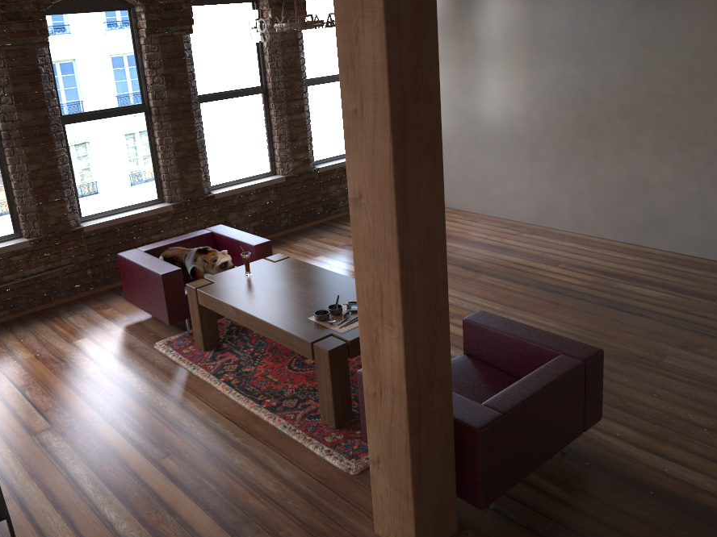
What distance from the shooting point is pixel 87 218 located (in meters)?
7.03

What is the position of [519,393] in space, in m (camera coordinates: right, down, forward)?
(0.80, 0.62, 3.63)

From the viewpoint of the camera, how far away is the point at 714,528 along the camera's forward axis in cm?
352

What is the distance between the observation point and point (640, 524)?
11.7 feet

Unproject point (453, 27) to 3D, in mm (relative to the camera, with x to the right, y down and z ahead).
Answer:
(1106, -2805, 8181)

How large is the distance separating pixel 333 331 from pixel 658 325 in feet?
8.68

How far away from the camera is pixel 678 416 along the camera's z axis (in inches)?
173

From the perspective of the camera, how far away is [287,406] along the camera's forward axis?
4.78 metres

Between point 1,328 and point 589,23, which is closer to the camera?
point 1,328

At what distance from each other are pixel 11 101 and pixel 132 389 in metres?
2.94

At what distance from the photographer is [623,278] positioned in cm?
648

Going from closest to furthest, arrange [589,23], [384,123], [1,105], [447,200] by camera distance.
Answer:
[384,123] → [1,105] → [589,23] → [447,200]

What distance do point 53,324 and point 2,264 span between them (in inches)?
28.8

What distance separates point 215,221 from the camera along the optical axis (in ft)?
25.7

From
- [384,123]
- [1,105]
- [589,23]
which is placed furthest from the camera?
[589,23]

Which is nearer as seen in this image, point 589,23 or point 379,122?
point 379,122

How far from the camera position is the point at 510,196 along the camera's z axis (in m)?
8.29

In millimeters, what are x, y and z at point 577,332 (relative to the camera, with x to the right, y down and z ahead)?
(1672, 486, 5538)

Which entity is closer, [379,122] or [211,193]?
[379,122]

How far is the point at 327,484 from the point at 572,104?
501cm

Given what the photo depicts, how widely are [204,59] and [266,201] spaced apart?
68.3 inches

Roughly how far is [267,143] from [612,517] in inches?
230

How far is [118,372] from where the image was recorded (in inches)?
214
